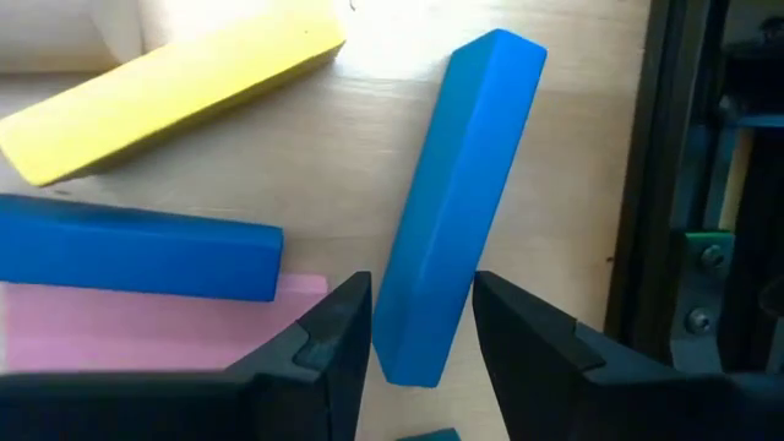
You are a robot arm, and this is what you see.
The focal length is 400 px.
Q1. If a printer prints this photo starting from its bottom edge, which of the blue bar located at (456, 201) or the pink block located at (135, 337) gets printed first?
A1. The pink block.

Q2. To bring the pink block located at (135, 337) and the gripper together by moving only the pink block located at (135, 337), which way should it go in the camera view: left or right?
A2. Right.

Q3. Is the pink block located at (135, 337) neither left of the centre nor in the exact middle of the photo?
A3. No.

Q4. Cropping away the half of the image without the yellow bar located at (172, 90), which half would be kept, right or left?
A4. Left.

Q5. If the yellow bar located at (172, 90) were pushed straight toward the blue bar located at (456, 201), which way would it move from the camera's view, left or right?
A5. Right.

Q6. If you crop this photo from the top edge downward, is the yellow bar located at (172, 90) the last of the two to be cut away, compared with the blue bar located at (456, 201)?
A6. No.

